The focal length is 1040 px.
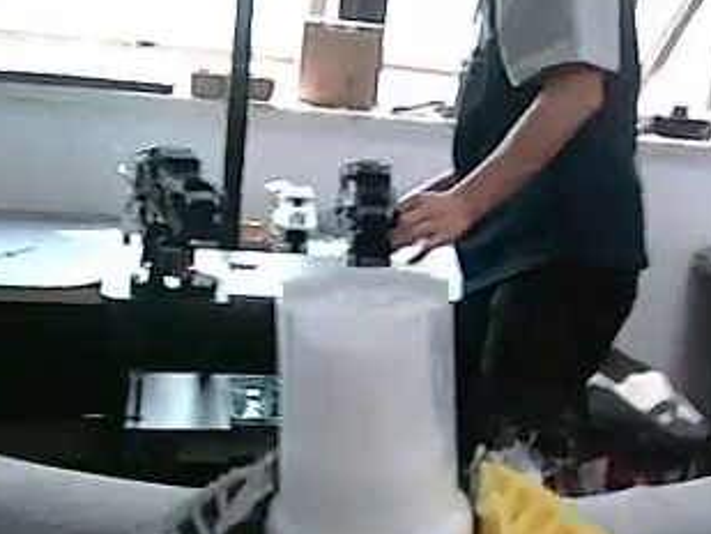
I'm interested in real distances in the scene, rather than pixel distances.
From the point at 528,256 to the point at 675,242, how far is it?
1.17 meters

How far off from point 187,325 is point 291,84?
1227 millimetres

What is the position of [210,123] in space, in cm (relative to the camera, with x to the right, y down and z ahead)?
(-32.2, -32.0, 232.7)

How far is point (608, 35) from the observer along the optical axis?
147.0 cm

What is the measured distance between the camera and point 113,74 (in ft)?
7.72

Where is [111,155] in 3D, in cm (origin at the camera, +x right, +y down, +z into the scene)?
(-54.0, -24.7, 232.9)

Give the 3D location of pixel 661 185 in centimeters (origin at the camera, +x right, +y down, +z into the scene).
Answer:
(75.8, -20.2, 254.6)

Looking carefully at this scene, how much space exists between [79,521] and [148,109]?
184.8 centimetres

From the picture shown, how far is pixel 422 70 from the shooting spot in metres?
2.48

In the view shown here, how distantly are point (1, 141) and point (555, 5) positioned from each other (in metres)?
1.36

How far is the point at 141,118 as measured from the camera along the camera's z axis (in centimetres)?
231.5

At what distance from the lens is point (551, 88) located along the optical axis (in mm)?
1462

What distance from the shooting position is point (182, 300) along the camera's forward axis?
4.132 feet

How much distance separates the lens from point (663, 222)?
8.415 feet

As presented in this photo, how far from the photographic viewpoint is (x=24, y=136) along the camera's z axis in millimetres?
2314

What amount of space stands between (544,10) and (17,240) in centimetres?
108.7

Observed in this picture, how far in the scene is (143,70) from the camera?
7.723 feet
